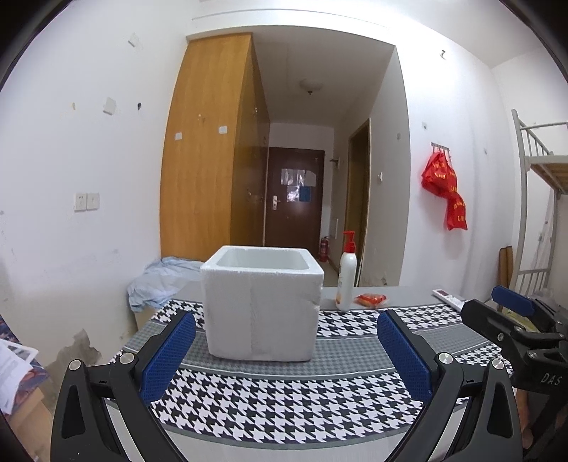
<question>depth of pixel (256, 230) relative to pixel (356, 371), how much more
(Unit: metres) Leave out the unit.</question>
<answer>2.61</answer>
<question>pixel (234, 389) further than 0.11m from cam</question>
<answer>yes</answer>
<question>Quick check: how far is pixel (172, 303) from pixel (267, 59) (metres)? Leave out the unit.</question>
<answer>2.44</answer>
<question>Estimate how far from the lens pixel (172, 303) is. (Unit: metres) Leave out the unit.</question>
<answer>0.49</answer>
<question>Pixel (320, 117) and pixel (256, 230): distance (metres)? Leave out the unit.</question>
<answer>2.29</answer>
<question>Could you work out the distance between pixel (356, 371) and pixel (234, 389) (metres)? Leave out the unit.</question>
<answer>0.19</answer>
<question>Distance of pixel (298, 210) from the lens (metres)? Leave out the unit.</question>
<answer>4.01</answer>
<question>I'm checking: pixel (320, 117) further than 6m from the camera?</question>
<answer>no</answer>
